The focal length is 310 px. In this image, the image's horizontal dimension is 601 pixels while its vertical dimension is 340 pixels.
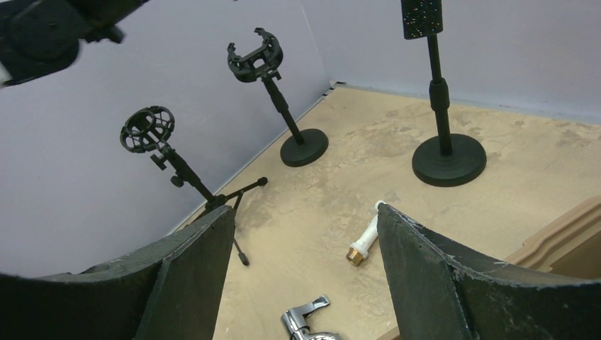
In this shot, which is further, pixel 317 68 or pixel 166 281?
pixel 317 68

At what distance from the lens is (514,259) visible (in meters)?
0.196

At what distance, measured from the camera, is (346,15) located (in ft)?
2.225

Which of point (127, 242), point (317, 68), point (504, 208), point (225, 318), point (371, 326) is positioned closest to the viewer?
point (371, 326)

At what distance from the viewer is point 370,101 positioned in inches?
27.90

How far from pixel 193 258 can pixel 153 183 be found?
2.078ft

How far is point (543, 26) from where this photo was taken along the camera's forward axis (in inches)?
17.04

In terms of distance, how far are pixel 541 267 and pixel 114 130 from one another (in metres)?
0.665

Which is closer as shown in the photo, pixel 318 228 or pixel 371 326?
pixel 371 326

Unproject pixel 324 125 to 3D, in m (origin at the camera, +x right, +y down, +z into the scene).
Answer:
(0.043, -0.112, 0.711)

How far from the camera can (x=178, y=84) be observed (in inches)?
24.96

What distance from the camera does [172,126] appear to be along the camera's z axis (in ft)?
1.676

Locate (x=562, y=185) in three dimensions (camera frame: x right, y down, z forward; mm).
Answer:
(334, 15, 397)

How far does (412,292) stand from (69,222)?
689 millimetres

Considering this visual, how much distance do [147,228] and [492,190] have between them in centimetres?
67.1

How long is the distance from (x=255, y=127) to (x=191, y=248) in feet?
2.298

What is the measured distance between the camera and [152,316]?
7.3 cm

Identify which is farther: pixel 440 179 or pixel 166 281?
pixel 440 179

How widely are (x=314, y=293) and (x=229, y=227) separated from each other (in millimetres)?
324

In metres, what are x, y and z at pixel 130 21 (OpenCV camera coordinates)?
(-0.318, -0.276, 0.550)

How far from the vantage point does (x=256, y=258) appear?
0.511 m

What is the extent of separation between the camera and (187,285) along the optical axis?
0.094 m

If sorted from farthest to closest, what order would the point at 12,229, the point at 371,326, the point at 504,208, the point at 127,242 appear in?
the point at 127,242
the point at 12,229
the point at 504,208
the point at 371,326
